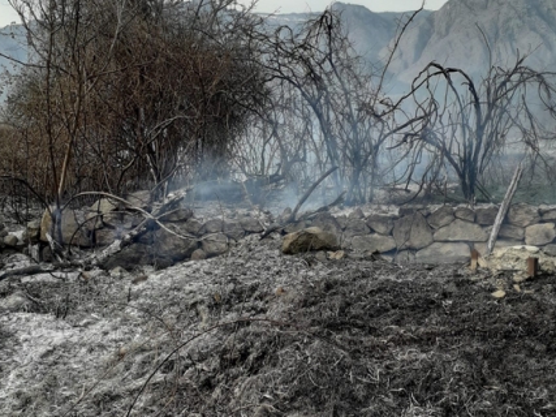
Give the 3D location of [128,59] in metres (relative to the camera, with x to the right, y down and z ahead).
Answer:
(-1.90, -1.89, 7.31)

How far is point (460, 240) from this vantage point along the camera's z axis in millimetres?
6629

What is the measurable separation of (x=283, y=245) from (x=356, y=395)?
2641 millimetres

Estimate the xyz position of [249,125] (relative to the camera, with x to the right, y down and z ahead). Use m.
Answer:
(-0.44, -1.28, 8.93)

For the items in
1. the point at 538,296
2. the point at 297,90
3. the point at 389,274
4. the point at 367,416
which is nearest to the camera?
the point at 367,416

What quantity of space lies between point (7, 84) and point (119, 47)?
505cm

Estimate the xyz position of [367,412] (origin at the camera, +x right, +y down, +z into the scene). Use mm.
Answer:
(397, 901, 2565)

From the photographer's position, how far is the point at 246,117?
8.81 meters

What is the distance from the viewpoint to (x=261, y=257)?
514cm

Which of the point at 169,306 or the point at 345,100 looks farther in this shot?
the point at 345,100

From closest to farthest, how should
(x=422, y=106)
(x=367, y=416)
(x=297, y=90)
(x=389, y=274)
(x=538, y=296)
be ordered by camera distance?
(x=367, y=416) < (x=538, y=296) < (x=389, y=274) < (x=422, y=106) < (x=297, y=90)

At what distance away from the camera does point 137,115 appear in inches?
292

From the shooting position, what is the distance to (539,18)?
94.2ft

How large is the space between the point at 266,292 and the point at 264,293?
0.06 ft

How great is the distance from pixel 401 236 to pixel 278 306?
3.33m

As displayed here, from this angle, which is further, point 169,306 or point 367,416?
point 169,306

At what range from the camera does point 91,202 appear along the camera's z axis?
7570 mm

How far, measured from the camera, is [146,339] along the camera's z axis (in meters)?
3.64

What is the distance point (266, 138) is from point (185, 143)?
4.77ft

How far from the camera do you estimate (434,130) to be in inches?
285

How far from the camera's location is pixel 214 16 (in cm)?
887

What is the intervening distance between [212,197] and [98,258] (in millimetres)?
2952

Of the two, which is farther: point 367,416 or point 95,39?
point 95,39
